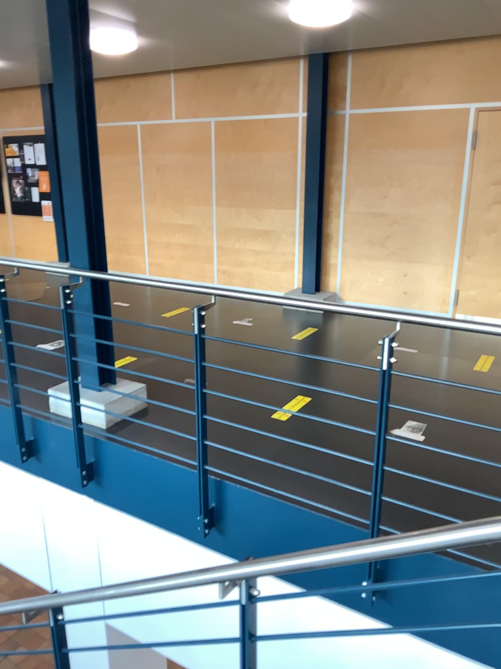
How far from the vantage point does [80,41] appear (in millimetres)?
3031

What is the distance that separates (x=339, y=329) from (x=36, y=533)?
2830 mm

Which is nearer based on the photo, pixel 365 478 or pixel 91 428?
pixel 365 478

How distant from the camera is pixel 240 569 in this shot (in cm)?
136

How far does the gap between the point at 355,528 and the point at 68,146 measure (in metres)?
2.56

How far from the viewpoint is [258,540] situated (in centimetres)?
273

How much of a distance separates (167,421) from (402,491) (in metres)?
1.49

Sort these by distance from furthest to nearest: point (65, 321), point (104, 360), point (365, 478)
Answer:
1. point (104, 360)
2. point (65, 321)
3. point (365, 478)

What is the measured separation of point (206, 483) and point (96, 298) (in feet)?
4.28

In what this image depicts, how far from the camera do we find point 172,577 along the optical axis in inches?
59.7

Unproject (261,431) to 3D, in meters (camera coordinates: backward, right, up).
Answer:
(-3.21, 0.07, -0.61)

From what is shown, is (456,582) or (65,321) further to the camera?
(65,321)

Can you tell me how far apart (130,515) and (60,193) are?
1.94 meters

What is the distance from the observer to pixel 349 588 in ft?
8.38

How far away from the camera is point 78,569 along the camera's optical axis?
11.9ft

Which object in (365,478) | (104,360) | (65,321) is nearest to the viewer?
(365,478)

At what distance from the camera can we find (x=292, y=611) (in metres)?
2.54

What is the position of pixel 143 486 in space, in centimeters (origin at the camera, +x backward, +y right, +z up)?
(-310, -60, -90)

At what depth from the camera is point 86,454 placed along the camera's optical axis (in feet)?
10.9

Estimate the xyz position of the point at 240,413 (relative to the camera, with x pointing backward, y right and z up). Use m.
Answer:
(-3.45, -0.06, -0.54)

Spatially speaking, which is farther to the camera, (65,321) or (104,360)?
(104,360)

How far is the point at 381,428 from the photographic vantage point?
213 centimetres

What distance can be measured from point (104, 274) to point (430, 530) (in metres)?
2.30
